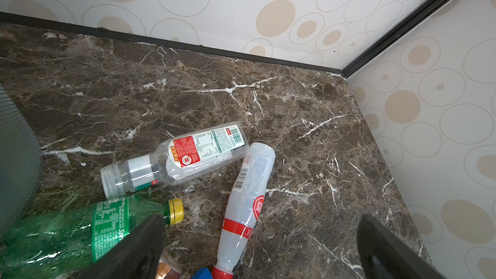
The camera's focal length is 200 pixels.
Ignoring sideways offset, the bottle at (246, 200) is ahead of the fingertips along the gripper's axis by 155 mm.
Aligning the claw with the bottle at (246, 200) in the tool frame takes 22 mm left and 163 mm down.
